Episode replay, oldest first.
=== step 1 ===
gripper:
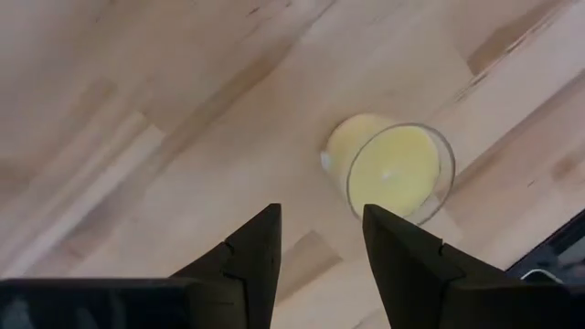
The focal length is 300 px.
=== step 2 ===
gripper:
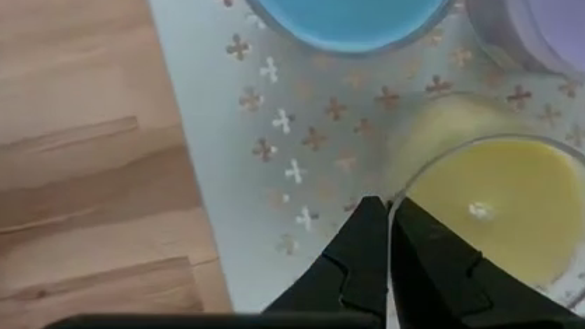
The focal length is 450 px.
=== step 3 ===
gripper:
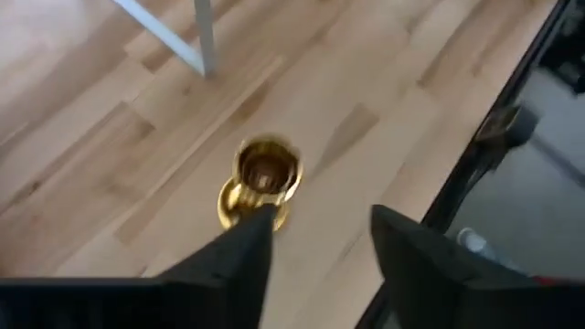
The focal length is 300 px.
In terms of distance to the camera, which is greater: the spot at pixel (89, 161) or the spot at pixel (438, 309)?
the spot at pixel (89, 161)

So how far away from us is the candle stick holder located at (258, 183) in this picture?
28.8 centimetres

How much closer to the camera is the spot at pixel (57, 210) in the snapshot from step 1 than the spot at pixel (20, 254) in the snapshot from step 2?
18.2 centimetres

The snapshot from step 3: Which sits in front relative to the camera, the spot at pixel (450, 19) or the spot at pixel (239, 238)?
the spot at pixel (239, 238)

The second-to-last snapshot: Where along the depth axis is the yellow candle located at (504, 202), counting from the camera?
10.9 centimetres

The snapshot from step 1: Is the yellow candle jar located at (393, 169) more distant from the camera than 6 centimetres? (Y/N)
Y

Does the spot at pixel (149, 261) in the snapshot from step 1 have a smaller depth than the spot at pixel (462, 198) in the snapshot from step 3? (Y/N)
Y

